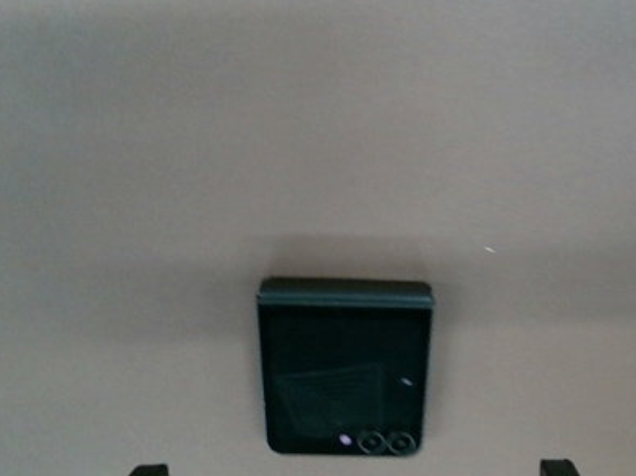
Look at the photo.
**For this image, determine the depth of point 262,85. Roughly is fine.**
0.24 m.

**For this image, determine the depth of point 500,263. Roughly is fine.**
0.25 m.

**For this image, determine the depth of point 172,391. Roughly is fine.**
0.29 m.

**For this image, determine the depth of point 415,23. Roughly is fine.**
0.22 m.

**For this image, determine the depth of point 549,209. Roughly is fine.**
0.24 m.

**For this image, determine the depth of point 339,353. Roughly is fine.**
0.26 m.

